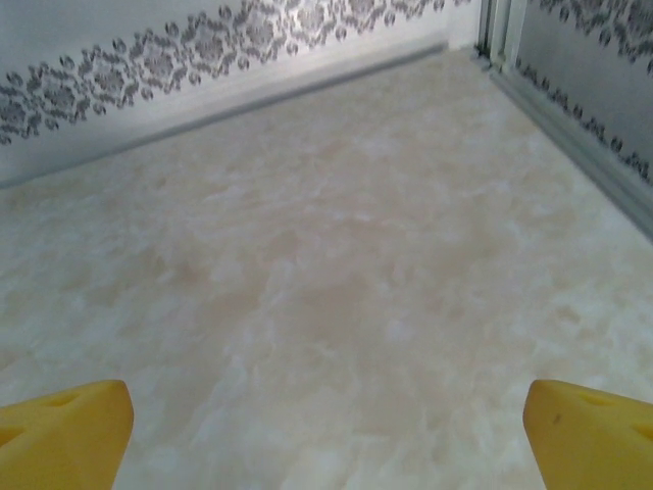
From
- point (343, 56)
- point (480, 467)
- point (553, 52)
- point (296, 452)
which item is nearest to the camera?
point (480, 467)

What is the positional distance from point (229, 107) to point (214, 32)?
88 mm

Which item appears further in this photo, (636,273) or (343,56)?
(343,56)

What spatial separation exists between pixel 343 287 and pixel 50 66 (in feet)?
1.317

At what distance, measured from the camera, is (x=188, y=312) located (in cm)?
31.6

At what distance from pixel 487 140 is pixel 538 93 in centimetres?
13.8

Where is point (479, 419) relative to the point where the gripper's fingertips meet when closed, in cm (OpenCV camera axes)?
(8.7, 6.3, 13.7)

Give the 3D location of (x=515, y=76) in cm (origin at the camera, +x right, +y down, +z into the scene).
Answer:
(22.3, -20.4, 46.9)

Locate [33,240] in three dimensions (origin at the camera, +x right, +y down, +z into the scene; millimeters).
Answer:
(-303, -9, 410)

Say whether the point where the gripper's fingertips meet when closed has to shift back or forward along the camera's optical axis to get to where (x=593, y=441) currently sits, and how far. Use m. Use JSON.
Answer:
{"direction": "back", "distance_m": 0.021}

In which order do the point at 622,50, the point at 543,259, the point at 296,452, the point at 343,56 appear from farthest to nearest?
the point at 343,56 → the point at 622,50 → the point at 543,259 → the point at 296,452

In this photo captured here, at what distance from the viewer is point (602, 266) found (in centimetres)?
27.3

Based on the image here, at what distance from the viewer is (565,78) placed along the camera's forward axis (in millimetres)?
422

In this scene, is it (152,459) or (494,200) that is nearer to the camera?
(152,459)

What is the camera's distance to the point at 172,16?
418 mm

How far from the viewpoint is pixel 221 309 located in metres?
0.312

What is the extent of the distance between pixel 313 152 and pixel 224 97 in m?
0.164

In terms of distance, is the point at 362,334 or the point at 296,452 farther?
the point at 362,334

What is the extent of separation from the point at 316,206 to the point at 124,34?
0.284 metres

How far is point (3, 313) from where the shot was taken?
355 mm

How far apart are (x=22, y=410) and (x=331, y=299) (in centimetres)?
23.3

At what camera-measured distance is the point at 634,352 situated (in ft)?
0.775

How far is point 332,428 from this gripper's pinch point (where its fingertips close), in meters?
0.167

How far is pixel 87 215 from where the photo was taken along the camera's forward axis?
41.8cm

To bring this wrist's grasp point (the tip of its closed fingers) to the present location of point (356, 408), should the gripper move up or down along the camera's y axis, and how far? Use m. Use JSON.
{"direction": "down", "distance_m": 0.063}

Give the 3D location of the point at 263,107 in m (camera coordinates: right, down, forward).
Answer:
(-0.077, -0.173, 0.489)

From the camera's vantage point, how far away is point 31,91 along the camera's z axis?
0.440 meters
